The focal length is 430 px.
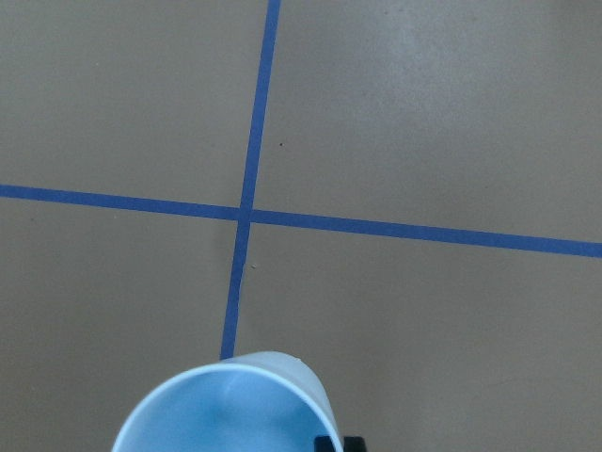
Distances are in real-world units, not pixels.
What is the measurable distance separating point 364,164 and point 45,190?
0.258 meters

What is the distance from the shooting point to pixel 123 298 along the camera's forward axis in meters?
0.336

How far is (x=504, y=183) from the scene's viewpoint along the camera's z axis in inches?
12.30

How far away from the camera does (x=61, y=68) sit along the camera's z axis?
36.2cm

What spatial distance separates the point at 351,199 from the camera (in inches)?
12.75

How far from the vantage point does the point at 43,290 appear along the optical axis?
344 millimetres

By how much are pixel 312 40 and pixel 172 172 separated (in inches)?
5.96

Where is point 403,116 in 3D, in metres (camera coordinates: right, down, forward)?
(0.076, -0.081, 0.326)

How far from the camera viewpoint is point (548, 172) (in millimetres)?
310

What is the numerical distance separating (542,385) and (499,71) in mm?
226

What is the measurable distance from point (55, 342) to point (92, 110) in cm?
18.7

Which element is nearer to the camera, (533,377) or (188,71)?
(533,377)

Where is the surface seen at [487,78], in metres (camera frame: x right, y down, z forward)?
(0.138, -0.108, 0.321)

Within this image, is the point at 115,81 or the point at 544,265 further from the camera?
the point at 115,81

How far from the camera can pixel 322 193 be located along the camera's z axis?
327 mm

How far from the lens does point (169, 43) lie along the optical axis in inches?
13.91

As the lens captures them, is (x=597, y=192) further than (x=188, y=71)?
No

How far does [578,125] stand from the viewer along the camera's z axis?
311 millimetres

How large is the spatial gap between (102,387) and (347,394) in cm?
18.6

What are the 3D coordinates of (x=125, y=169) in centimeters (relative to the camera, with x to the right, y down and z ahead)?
(-14.0, -4.3, 34.6)

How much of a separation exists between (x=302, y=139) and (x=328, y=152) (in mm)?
23
